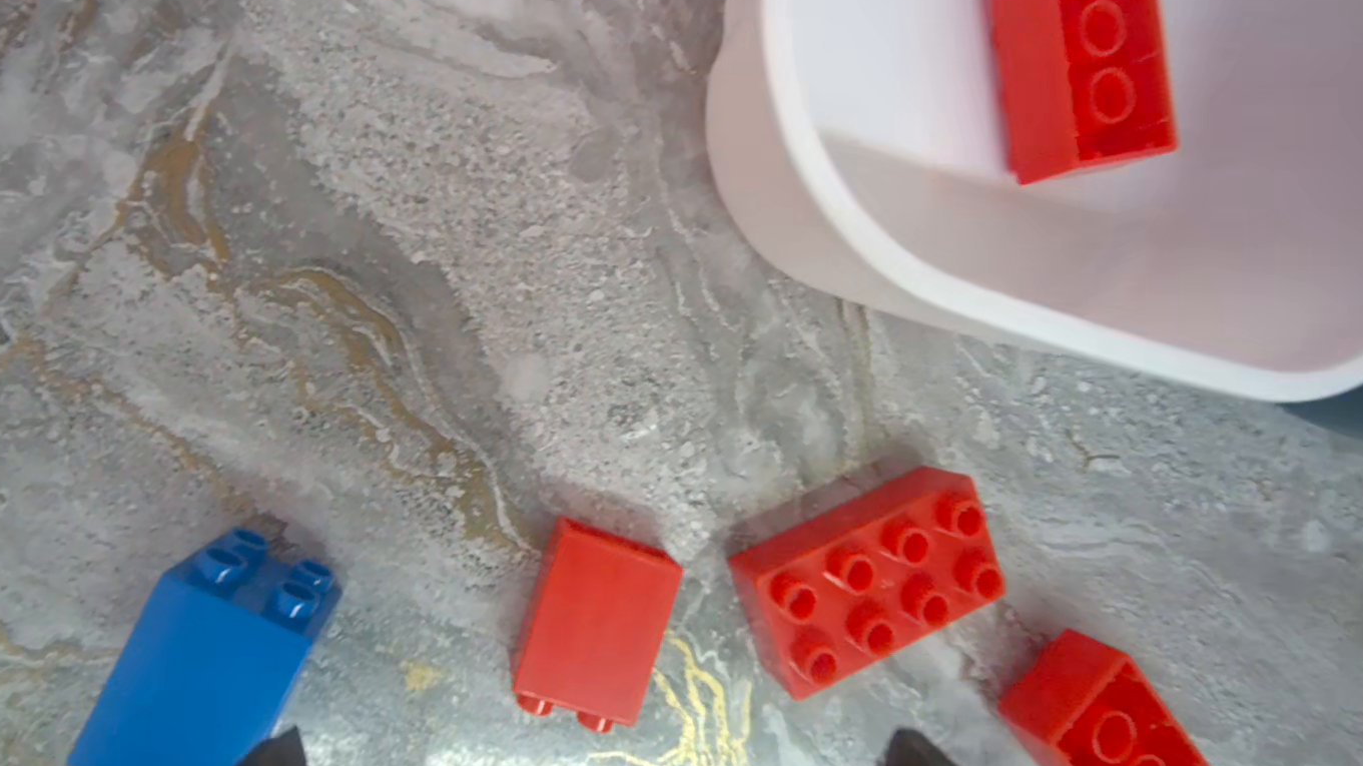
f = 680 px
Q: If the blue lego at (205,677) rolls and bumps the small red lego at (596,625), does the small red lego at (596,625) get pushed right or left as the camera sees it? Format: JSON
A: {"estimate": "right"}
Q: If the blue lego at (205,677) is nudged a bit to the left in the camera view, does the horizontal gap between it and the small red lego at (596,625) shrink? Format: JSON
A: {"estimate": "no"}
